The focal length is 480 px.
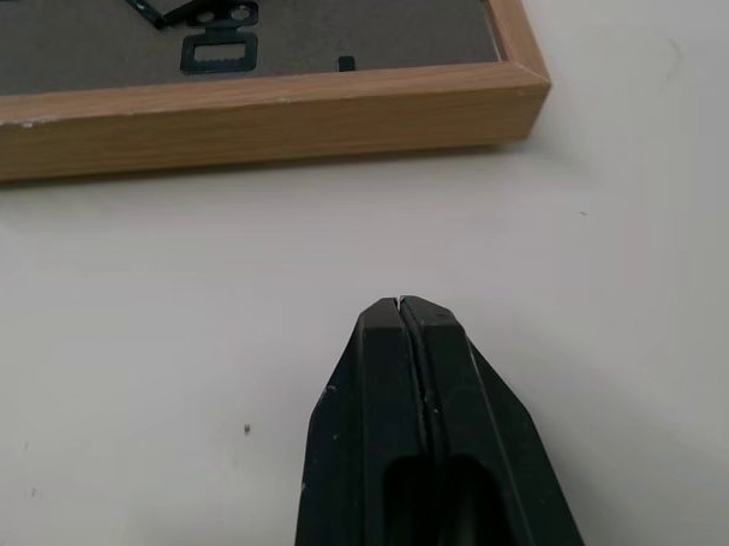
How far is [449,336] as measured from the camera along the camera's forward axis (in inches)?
2.88

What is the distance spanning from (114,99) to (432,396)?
115 mm

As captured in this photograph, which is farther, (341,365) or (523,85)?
(523,85)

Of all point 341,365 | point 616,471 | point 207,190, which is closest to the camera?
point 341,365

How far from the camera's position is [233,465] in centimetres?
10.1

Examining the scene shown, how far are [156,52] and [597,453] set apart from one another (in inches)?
6.08

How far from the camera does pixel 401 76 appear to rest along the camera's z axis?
0.127 meters

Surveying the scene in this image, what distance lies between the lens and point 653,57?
0.534 ft

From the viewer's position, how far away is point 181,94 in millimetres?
124

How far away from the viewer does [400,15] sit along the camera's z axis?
0.141 m

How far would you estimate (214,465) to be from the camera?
0.333 ft

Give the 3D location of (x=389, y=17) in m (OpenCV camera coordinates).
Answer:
(0.008, -0.077, 0.140)

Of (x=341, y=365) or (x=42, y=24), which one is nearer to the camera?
(x=341, y=365)

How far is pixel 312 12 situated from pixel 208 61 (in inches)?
1.41

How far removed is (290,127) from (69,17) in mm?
78

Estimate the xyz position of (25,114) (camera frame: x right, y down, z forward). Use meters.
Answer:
(-0.089, -0.042, 0.120)

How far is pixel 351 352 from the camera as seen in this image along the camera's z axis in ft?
0.250

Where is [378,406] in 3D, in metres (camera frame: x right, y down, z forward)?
(0.002, 0.018, 0.063)

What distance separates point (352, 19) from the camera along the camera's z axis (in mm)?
140

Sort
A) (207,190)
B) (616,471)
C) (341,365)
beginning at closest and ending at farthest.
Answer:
1. (341,365)
2. (616,471)
3. (207,190)

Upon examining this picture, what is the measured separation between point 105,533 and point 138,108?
3.99 inches

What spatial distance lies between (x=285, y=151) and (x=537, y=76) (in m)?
0.073

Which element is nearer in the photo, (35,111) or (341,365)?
(341,365)
